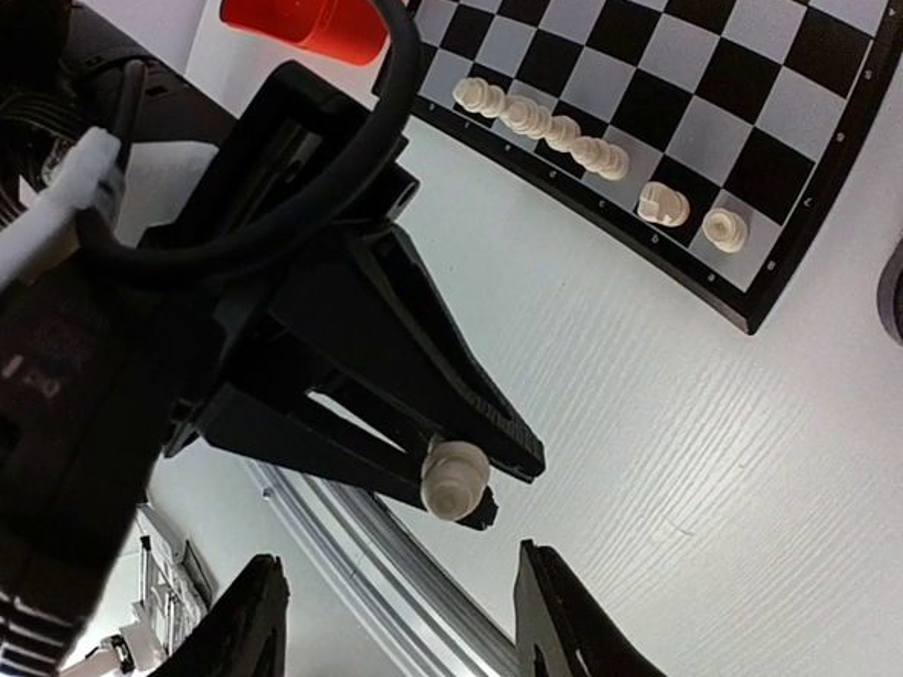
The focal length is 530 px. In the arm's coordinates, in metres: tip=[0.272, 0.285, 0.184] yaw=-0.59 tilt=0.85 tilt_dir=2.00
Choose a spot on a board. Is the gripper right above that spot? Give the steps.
Board: pixel (735, 66)
Going straight down, the gripper lands at: (670, 399)
Error right in the image ≈ 0.042 m
Error up in the image ≈ 0.152 m
Image right, in the arm's axes = (cos(yaw), sin(yaw)) = (cos(-0.59), sin(-0.59)) = (0.831, -0.556)
Image up, in the arm's axes = (-sin(yaw), cos(yaw)) = (0.556, 0.831)
Move = error right × image right + error up × image up = 0.042 × (0.831, -0.556) + 0.152 × (0.556, 0.831) = (0.119, 0.103) m
Goal = tip + move = (0.272, 0.285) + (0.119, 0.103) = (0.391, 0.388) m
Length of the move = √(0.119² + 0.103²) = 0.157 m
Lined up (within 0.02 m)? 0.157 ≥ 0.02, so no
